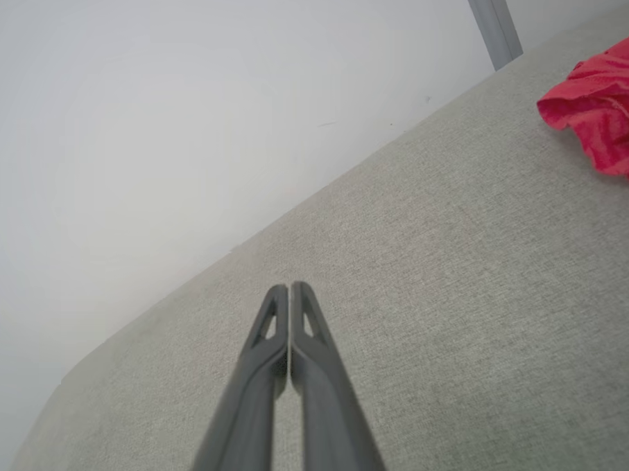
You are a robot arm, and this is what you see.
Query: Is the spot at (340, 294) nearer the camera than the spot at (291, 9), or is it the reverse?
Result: The spot at (340, 294).
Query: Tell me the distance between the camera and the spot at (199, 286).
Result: 17.3 inches.
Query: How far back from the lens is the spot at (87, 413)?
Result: 15.9 inches.
